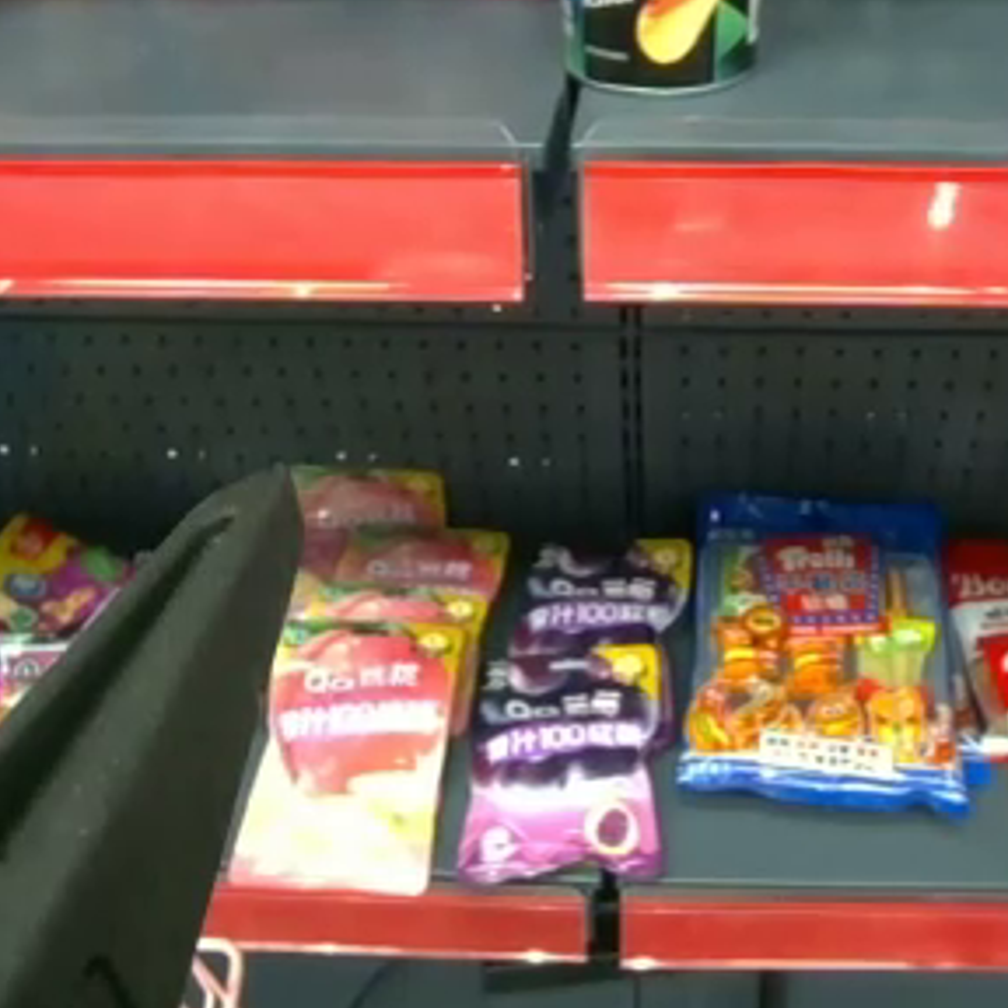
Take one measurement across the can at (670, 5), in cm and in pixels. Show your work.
Actual size ≈ 6.1 cm
Edges: (565, 5), (757, 5)
Apparent size = 757 − 565 = 192 px
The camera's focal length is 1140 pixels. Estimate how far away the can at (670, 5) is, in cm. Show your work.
Depth = focal length × actual size / apparent size = 1140 × 6.1 / 192 = 36.2 cm
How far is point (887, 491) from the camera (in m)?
0.793
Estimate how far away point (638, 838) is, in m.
0.616
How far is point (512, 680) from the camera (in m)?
0.700
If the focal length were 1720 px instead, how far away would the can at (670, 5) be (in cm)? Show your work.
Depth = focal length × actual size / apparent size = 1720 × 6.1 / 192 = 54.6 cm
